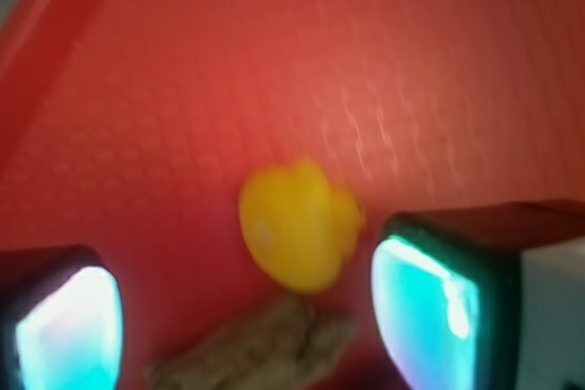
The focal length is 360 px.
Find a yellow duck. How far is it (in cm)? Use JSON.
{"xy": [301, 223], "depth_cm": 9.3}
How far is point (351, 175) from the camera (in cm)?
10.6
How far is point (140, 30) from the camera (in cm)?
11.7
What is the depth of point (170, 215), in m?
0.11
